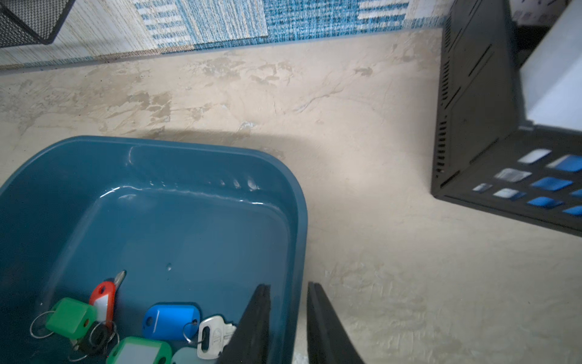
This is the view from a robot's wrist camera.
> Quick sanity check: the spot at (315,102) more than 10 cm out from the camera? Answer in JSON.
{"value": true}
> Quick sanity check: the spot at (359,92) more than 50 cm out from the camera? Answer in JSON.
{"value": false}
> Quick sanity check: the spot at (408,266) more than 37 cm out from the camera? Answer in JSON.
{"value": false}
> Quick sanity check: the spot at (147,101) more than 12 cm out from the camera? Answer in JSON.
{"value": true}
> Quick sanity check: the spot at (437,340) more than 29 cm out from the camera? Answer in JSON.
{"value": false}
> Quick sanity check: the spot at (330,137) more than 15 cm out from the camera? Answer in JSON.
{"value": true}
